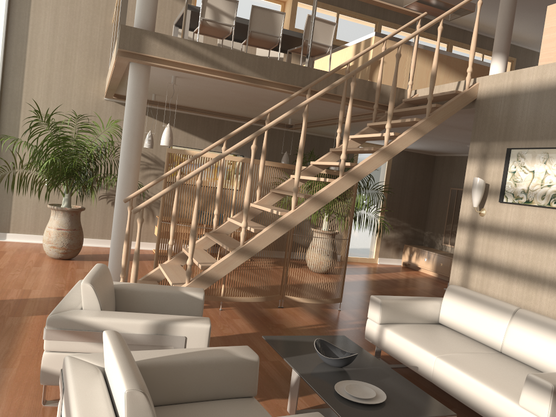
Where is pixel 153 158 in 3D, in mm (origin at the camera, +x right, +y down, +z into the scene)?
(-2079, -833, 8070)

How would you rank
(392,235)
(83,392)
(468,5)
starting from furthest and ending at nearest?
1. (392,235)
2. (468,5)
3. (83,392)

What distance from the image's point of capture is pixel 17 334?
3776 millimetres

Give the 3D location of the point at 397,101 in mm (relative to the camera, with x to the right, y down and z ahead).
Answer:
(1403, -1251, 5644)

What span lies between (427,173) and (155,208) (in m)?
5.64

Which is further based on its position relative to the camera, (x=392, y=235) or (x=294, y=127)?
(x=392, y=235)

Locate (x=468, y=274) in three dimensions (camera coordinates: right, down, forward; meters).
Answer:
(1.82, 0.63, 4.60)

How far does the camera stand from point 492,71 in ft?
20.5

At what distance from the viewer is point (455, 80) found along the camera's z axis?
716 centimetres

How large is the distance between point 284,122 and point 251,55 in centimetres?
364

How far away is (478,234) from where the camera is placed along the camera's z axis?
4.54m

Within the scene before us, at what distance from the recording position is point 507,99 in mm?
4374

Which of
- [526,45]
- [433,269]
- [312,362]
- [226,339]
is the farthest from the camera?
[526,45]

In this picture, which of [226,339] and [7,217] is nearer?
[226,339]

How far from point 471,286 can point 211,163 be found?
8.87 feet

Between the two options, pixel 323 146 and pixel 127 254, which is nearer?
pixel 127 254

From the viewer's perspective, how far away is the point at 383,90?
556 centimetres

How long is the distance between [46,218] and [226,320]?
14.0 feet

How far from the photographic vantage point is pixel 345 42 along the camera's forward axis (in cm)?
912

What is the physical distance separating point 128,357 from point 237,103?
560 cm

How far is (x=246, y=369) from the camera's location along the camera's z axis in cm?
236

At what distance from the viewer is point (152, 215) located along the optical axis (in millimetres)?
8156

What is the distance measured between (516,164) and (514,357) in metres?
1.68
